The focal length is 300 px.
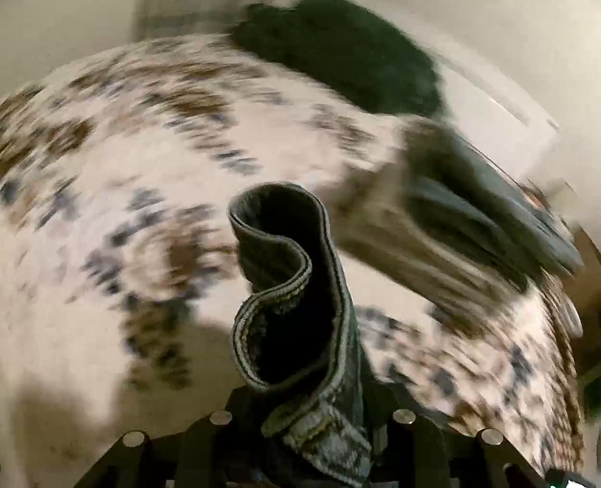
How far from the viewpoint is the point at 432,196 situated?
1.201ft

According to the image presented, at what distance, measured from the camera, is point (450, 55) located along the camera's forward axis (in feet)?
4.04

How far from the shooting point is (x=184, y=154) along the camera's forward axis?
1.664 feet

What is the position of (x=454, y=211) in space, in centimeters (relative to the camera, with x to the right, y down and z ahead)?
(20.2, -4.8, 35.2)

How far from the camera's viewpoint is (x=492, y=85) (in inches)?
47.96

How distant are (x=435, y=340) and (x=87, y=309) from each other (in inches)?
19.47

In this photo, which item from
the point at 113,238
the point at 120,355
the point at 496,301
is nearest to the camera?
the point at 120,355

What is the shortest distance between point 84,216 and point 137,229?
9.6 cm

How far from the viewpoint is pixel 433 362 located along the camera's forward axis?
38.4 cm

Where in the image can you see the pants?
(292, 294)

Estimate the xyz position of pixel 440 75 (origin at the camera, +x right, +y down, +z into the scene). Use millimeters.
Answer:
(730, -939, 1278)

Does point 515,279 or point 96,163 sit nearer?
point 515,279

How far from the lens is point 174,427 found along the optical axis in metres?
0.23

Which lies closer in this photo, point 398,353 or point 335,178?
point 398,353

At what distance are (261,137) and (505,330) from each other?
673 mm

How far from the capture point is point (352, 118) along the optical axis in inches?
35.23

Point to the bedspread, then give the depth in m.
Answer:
(68,187), 0.370 m

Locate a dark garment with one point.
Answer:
[341, 53]

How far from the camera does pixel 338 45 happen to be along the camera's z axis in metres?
0.98

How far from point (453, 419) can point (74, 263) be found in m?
0.57
